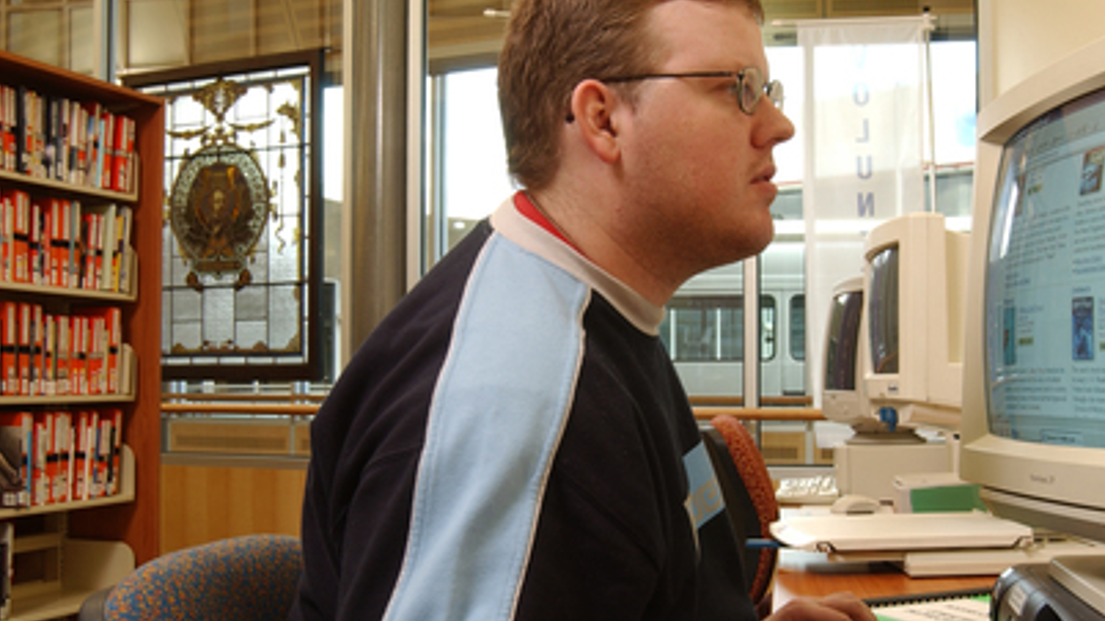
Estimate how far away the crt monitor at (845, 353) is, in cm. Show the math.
Edge pixels: (841, 281), (856, 430)
True size ≈ 37.1 cm
Apparent size = √((856 − 841)² + (430 − 281)²) = 150 px
Focal length ≈ 970 px
Distance = focal length × true size ÷ apparent size = 970 × 37.1 ÷ 150 = 239.9 cm
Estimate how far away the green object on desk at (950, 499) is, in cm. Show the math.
Edge pixels: (910, 503), (979, 496)
True size ≈ 12.3 cm
Apparent size = √((979 − 910)² + (503 − 496)²) = 69 px
Distance = focal length × true size ÷ apparent size = 970 × 12.3 ÷ 69 = 172.9 cm
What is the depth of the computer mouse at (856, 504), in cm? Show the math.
Edge pixels: (830, 507), (883, 508)
True size ≈ 9.6 cm
Apparent size = √((883 − 830)² + (508 − 507)²) = 53 px
Distance = focal length × true size ÷ apparent size = 970 × 9.6 ÷ 53 = 175.7 cm
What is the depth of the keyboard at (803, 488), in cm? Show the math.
Edge pixels: (775, 492), (838, 492)
True size ≈ 16.0 cm
Apparent size = 838 − 775 = 63 px
Distance = focal length × true size ÷ apparent size = 970 × 16.0 ÷ 63 = 246.3 cm
